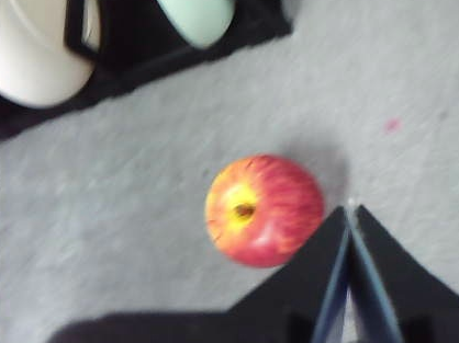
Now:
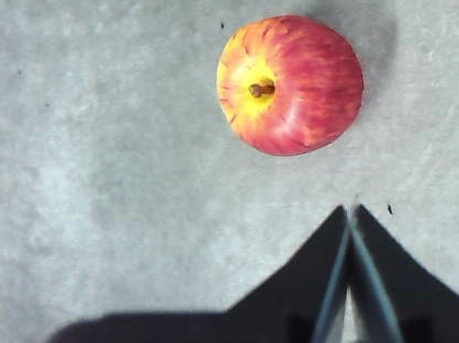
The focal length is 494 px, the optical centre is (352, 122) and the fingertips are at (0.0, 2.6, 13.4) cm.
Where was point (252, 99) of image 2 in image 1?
[236, 218]
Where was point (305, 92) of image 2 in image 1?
[280, 207]
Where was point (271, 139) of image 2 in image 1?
[252, 249]
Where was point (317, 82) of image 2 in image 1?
[290, 199]
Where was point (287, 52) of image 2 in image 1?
[266, 177]
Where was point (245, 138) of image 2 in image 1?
[229, 252]
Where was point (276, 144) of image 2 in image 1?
[255, 253]
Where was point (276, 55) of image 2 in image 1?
[257, 181]
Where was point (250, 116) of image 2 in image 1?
[234, 232]
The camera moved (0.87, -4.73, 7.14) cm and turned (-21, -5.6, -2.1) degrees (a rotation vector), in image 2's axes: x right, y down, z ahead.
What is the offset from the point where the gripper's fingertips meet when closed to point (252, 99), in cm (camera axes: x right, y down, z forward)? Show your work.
Same point in image 1: (236, 218)
Lens distortion: small
Without the rotation = (236, 218) rotated by (21, 5.6, 2.1) degrees = (287, 31)
Shift in y = 31 - 99 = -68 px
Pixels from centre = 31 - 122 = -91 px
Depth = (focal length * move down - pixels from centre * move ahead) / shift = (494 * (-4.73) - (-91) * 7.14) / (-68) = (-2336.62 - (-649.74)) / (-68) = -1686.88 / (-68) = 24.8 cm
Right of the camera = (x - centre x) * depth / focal length = (252 - 352) * 24.8 / 494 = -5.0 cm
Down from the camera = (y - centre y) * depth / focal length = (99 - 122) * 24.8 / 494 = -1.2 cm
Offset = (right, down, depth) - fingertips = (-5.0, -1.2, 24.8) - (0.0, 2.6, 13.4) = (-5.0, -3.8, 11.4) cm
Would closing now pinch that exact spot? no
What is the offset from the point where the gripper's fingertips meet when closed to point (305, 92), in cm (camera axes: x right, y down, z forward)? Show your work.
Same point in image 1: (280, 207)
Lens distortion: small
Without the rotation = (280, 207) rotated by (21, 5.6, 2.1) degrees = (329, 22)
Shift in y = 22 - 92 = -70 px
Pixels from centre = 22 - 122 = -100 px
Depth = (focal length * move down - pixels from centre * move ahead) / shift = (494 * (-4.73) - (-100) * 7.14) / (-70) = (-2336.62 - (-714)) / (-70) = -1622.62 / (-70) = 23.2 cm
Right of the camera = (x - centre x) * depth / focal length = (305 - 352) * 23.2 / 494 = -2.2 cm
Down from the camera = (y - centre y) * depth / focal length = (92 - 122) * 23.2 / 494 = -1.4 cm
Offset = (right, down, depth) - fingertips = (-2.2, -1.4, 23.2) - (0.0, 2.6, 13.4) = (-2.2, -4.0, 9.8) cm
Would closing now pinch that exact spot? no
